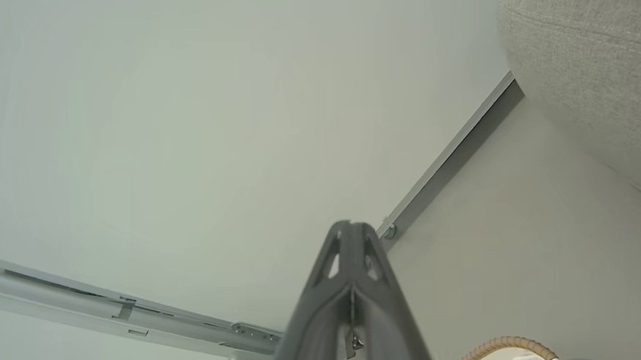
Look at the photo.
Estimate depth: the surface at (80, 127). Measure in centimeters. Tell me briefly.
Seen from the camera, the surface at (80, 127) lies at a depth of 61.7 cm.
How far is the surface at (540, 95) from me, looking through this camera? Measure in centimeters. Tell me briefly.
The surface at (540, 95) lies at roughly 32.8 cm from the camera.
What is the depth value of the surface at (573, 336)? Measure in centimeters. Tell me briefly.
The surface at (573, 336) has a depth from the camera of 43.1 cm.
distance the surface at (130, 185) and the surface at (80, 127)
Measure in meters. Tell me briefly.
Measured point to point, the surface at (130, 185) and the surface at (80, 127) are 0.128 m apart.
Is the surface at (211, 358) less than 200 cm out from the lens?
yes
